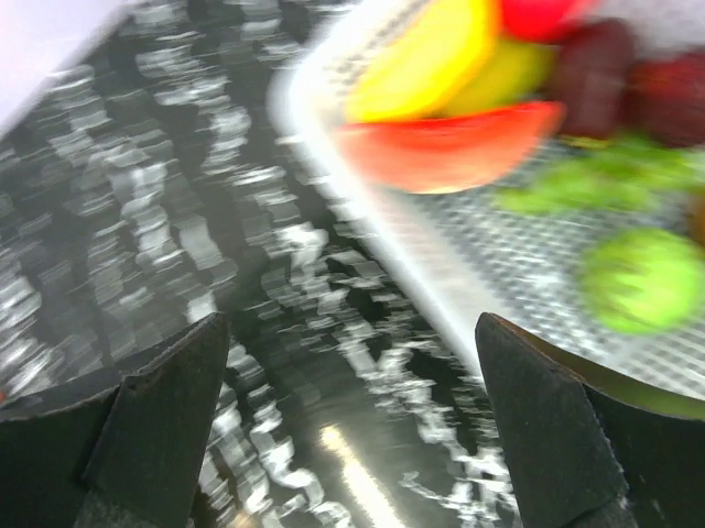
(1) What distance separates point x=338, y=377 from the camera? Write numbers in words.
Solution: thirty-nine centimetres
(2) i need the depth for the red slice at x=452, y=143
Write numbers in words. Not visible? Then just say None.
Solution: thirty-two centimetres
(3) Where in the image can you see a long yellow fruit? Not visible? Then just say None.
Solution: x=424, y=55
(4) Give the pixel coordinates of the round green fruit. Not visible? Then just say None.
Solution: x=644, y=281
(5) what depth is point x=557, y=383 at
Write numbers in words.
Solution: nine centimetres
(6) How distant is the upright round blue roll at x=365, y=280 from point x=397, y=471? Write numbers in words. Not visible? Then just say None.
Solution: None
